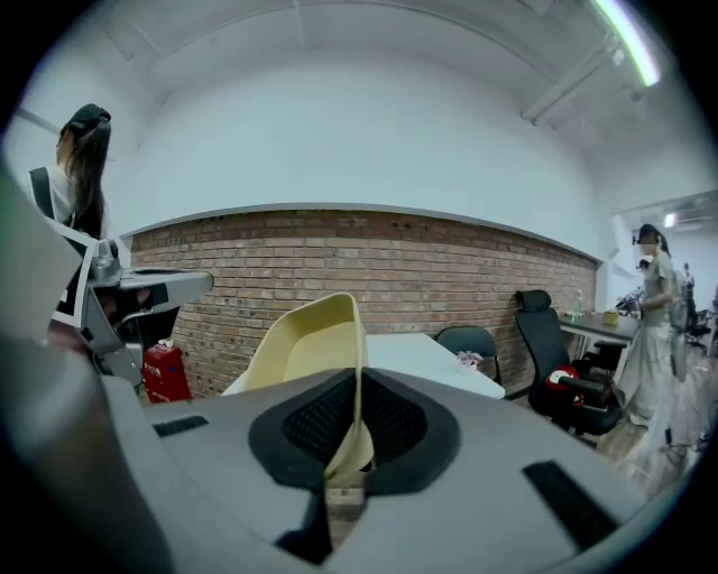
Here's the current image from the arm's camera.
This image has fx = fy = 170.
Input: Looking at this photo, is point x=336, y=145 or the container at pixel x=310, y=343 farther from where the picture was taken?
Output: Point x=336, y=145.
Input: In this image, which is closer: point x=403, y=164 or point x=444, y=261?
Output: Point x=403, y=164.
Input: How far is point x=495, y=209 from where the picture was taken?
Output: 79.7 centimetres.
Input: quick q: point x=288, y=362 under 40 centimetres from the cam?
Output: Yes.
